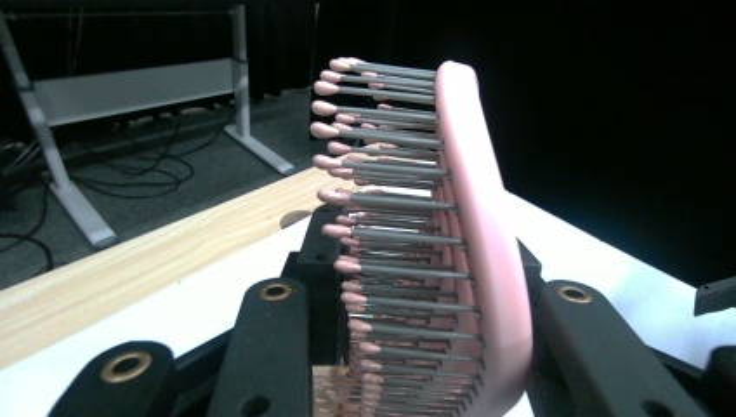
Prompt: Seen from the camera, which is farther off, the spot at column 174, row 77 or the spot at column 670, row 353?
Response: spot at column 174, row 77

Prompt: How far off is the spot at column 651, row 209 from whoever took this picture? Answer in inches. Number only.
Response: 39.0

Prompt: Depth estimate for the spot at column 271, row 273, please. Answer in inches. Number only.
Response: 13.4

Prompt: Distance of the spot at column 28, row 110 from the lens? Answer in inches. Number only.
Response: 45.2

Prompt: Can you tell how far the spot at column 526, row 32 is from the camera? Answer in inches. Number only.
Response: 41.9

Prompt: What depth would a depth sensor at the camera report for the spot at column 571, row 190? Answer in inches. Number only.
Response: 44.0

